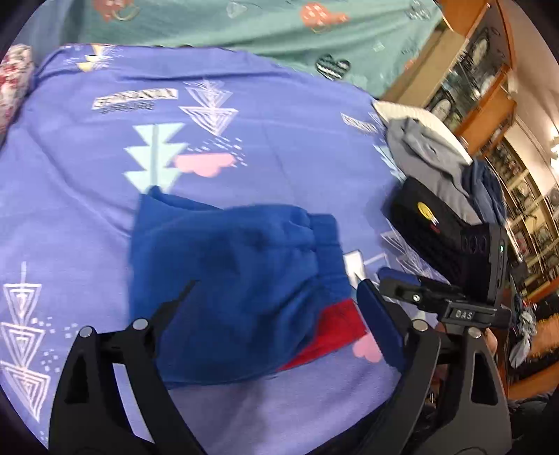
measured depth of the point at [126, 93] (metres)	0.274
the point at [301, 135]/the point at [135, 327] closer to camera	point at [135, 327]
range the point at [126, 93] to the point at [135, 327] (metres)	0.423
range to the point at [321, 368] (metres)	0.182
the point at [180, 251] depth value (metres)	0.171
